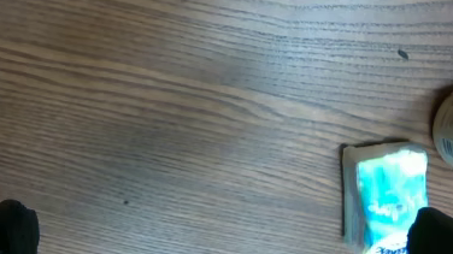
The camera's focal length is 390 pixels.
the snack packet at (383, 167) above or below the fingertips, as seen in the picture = above
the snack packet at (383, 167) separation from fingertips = 18.7 centimetres
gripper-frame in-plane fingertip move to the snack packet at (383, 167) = right 10.5 centimetres, down 8.4 centimetres
